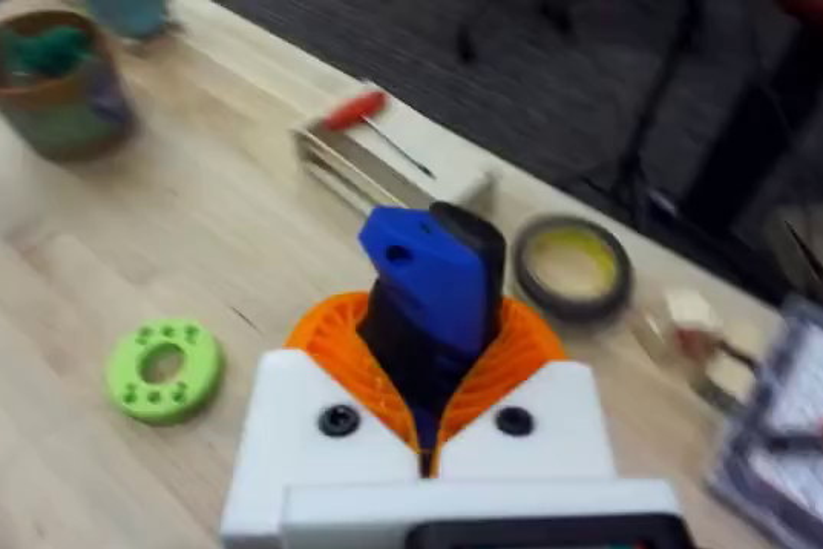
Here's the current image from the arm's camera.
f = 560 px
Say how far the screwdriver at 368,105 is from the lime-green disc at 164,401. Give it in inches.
13.2 inches
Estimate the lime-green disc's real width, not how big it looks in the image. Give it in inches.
3.6 inches
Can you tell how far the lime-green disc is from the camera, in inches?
17.3 inches
